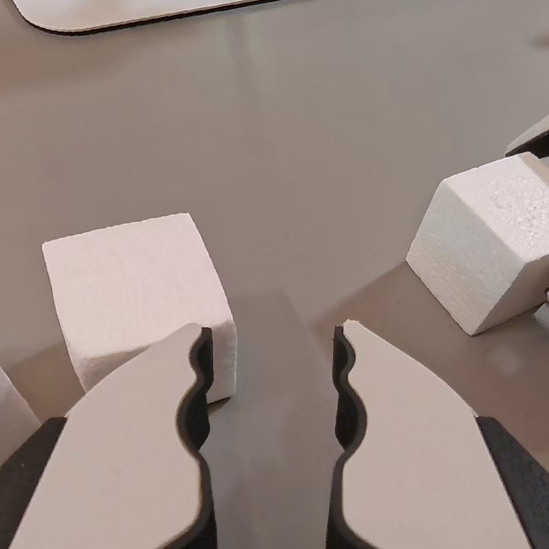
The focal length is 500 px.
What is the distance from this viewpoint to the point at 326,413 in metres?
0.18

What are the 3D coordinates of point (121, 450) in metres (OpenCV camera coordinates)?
(-0.026, 0.031, 0.081)

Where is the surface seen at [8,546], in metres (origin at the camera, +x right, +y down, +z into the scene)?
(-0.037, 0.038, 0.064)

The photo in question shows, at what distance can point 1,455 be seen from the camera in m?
0.15

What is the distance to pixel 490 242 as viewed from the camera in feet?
0.62

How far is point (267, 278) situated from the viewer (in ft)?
0.74

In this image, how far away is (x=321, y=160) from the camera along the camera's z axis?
11.14 inches

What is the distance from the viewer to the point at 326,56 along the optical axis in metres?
0.35

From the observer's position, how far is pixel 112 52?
1.076 ft

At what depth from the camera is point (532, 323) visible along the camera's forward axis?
0.22 metres

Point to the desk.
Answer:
(392,78)
